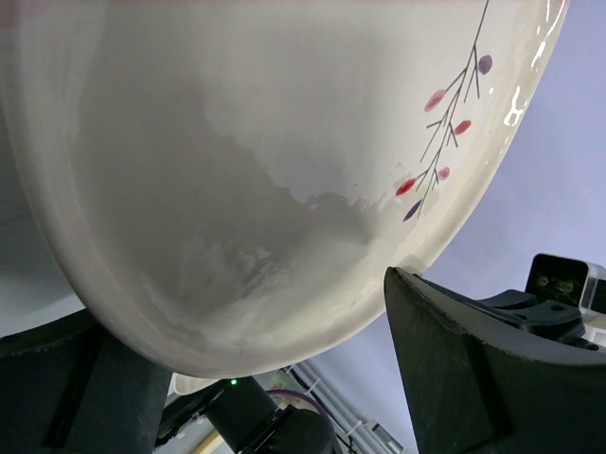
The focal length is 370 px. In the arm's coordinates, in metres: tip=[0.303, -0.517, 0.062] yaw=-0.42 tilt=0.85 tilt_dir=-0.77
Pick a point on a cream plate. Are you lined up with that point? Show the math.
Cream plate: pixel (232, 161)
Going straight down, the gripper lands at: (287, 273)
Error right in the picture: about -0.002 m
Error up in the picture: about 0.066 m
Picture right, in the arm's axes = (cos(yaw), sin(yaw)) = (cos(-0.42), sin(-0.42)) = (0.913, -0.408)
Picture up, in the arm's axes = (-sin(yaw), cos(yaw)) = (0.408, 0.913)
Move = error right * picture right + error up * picture up = -0.002 * (0.913, -0.408) + 0.066 * (0.408, 0.913) = (0.025, 0.061) m
Goal = tip + move = (0.303, -0.517) + (0.025, 0.061) = (0.328, -0.456) m
Length of the move = sqrt(0.025^2 + 0.061^2) = 0.066 m
Lined up (within 0.02 m)? 0.066 >= 0.02, so no
